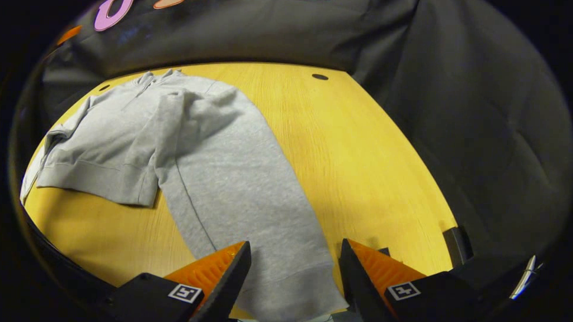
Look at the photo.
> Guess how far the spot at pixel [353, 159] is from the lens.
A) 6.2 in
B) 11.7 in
B
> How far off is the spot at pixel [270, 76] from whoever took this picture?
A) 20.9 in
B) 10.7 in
A
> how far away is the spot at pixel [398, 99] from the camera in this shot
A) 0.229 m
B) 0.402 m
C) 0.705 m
C
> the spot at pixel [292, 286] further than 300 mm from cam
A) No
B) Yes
A
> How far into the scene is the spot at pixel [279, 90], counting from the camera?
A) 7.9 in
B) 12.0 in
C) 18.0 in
C
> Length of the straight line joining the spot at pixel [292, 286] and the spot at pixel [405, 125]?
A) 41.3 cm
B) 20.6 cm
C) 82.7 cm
C
